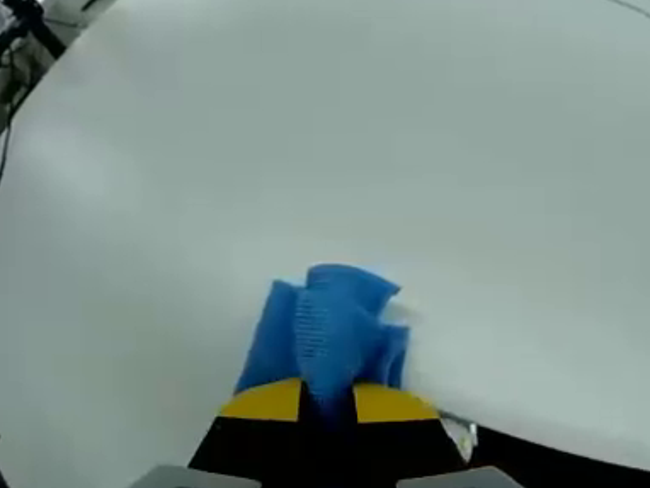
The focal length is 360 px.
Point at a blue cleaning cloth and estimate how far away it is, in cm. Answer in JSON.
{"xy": [320, 332], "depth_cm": 11.0}
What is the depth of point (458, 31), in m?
0.203
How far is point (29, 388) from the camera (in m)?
0.178
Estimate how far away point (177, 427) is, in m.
0.144
